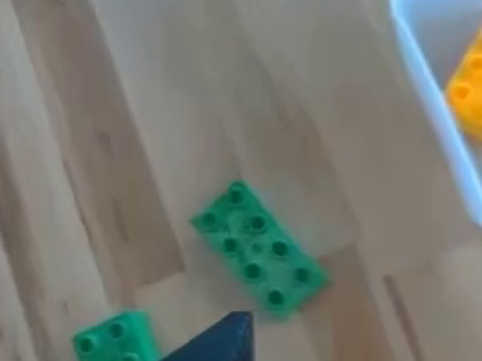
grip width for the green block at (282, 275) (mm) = 29
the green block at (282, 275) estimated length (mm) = 64
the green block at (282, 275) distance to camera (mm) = 276
